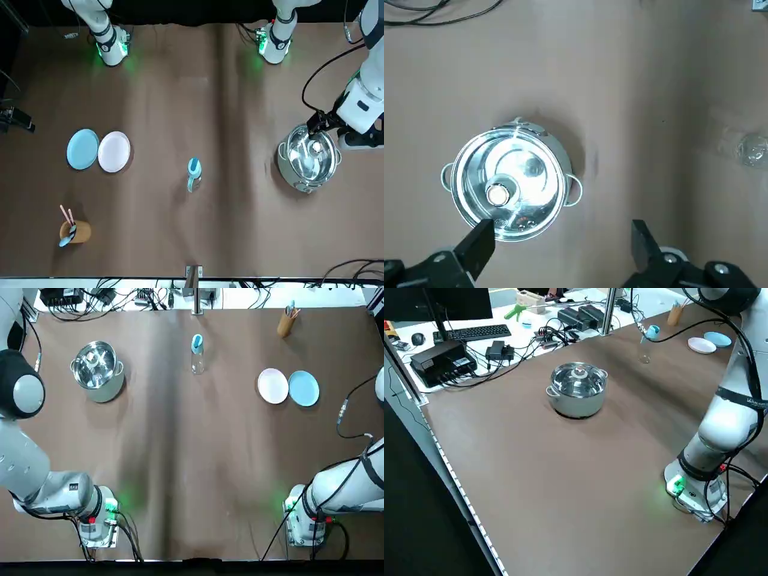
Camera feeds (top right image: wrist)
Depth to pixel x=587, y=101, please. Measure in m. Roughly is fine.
That's 0.59 m.
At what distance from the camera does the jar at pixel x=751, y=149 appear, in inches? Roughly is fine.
Close to 23 in.
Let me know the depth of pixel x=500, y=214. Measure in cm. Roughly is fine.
Approximately 53 cm.
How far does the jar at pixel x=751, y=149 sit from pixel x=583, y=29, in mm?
Close to 519 mm.
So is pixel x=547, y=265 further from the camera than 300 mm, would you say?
yes
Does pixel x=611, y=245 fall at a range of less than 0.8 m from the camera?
yes
